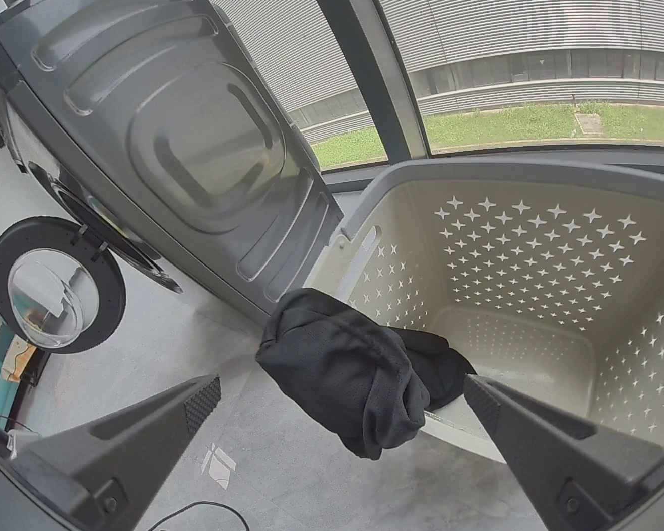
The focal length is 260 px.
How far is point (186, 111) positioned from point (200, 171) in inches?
3.88

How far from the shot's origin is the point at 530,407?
0.067m

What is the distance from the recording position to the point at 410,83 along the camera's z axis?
0.584 m

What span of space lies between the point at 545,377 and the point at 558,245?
261mm

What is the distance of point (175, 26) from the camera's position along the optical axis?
27.9 cm

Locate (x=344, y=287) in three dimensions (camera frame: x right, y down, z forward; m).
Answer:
(0.014, 0.025, 0.296)

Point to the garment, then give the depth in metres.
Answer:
(356,369), 0.174 metres

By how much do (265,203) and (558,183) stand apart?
18.02 inches

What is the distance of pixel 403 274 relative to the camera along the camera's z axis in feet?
1.272

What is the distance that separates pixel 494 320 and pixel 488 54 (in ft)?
1.968

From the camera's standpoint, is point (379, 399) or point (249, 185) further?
point (249, 185)

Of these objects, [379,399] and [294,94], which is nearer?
[379,399]

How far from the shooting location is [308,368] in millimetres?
181

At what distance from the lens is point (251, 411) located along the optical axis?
591 mm

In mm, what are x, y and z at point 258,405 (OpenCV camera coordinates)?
(-179, 347, 592)

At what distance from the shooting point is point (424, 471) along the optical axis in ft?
1.209

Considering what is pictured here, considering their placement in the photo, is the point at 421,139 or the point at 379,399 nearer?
the point at 379,399

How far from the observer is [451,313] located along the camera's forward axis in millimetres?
506
